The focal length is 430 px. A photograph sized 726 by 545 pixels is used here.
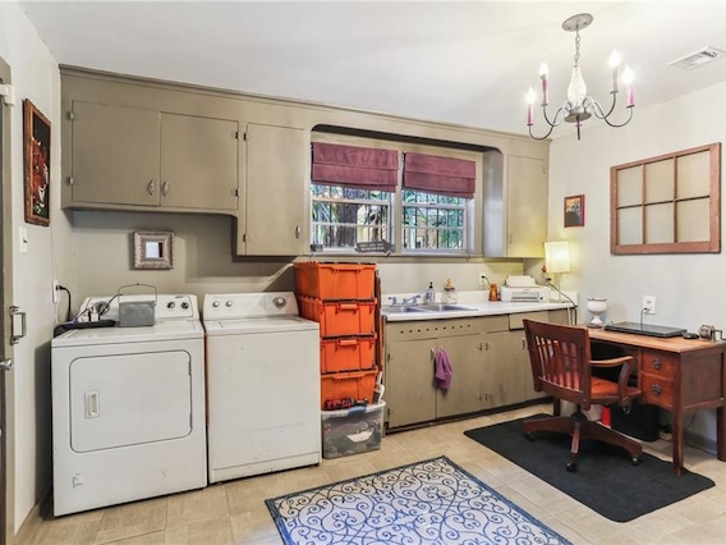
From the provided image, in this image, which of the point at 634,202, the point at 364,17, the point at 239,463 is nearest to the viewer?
the point at 364,17

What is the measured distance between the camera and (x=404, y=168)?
3.81 metres

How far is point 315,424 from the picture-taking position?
2.68 metres

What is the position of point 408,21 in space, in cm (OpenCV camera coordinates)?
(22, -121, 208)

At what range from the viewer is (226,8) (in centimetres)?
195

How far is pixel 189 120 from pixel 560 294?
3468mm

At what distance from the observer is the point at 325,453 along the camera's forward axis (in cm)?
278

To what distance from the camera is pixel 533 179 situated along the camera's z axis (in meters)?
4.14

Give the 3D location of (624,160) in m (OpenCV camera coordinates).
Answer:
(2.08, -0.89, 3.52)

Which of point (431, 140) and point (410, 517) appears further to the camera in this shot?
point (431, 140)

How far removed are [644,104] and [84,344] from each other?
4.00 m

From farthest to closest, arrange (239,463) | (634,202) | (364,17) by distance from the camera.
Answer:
(634,202), (239,463), (364,17)

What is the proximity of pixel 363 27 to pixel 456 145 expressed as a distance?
6.66ft

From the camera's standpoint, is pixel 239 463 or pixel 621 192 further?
pixel 621 192

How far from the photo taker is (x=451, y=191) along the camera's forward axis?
4001mm

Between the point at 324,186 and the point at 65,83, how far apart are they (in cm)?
186

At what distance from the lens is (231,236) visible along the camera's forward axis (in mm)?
3133

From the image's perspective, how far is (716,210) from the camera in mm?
2930

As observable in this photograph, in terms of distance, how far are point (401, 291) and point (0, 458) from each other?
2.85m

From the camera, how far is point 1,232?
1.63m

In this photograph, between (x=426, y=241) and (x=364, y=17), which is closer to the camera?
(x=364, y=17)

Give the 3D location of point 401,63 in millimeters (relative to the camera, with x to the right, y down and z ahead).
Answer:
(226, -1228, 2534)

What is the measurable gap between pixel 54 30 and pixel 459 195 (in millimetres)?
3180
